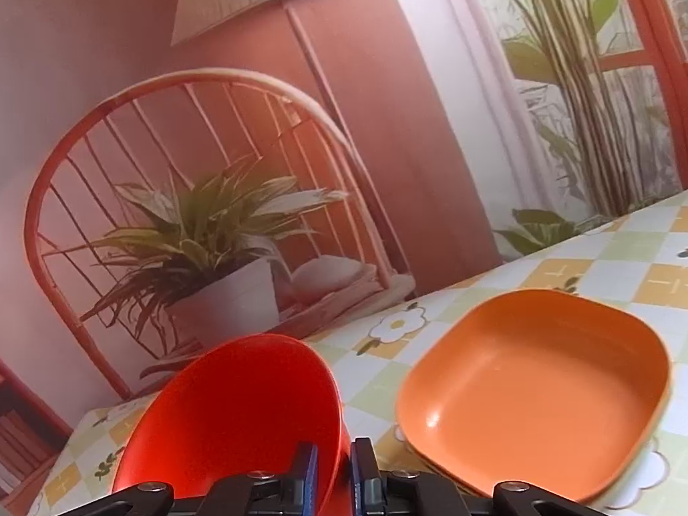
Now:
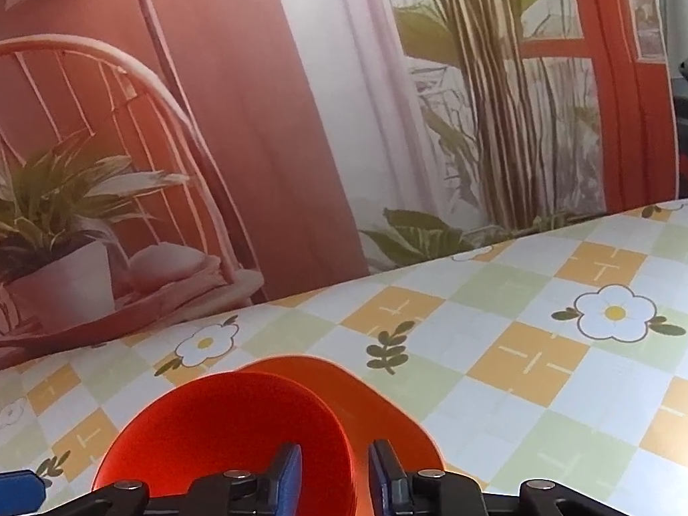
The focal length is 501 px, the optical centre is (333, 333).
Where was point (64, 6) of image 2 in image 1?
[229, 43]
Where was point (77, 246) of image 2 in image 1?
[242, 264]
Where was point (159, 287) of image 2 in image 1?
[321, 298]
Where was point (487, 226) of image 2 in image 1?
[593, 217]
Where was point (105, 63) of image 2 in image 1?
[270, 94]
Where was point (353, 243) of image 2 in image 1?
[489, 242]
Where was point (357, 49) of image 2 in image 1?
[478, 76]
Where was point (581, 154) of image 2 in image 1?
[657, 146]
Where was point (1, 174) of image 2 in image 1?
[167, 198]
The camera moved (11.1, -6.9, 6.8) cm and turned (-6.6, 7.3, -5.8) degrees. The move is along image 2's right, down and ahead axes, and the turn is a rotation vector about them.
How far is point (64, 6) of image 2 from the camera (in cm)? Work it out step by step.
Match in image 1: (229, 43)
Lens distortion: too large to triangulate
Depth by eye ≈ 32.2 cm
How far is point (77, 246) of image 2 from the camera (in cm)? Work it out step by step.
Match in image 1: (242, 264)
Lens distortion: too large to triangulate
Depth by eye ≈ 49.2 cm
